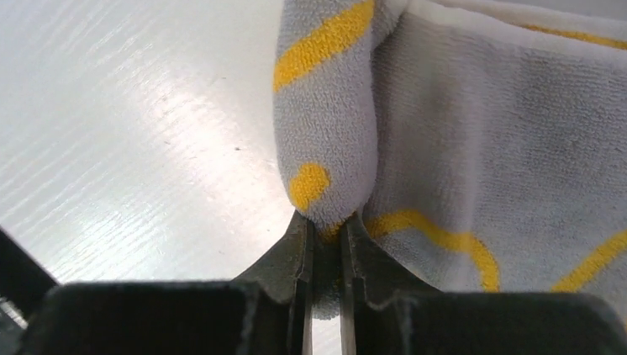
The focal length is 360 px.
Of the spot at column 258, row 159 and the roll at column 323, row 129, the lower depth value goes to the roll at column 323, row 129.
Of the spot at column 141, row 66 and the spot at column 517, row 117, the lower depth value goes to the spot at column 517, row 117.
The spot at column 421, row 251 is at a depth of 0.148 m.
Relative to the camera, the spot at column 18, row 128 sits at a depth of 0.168 m.
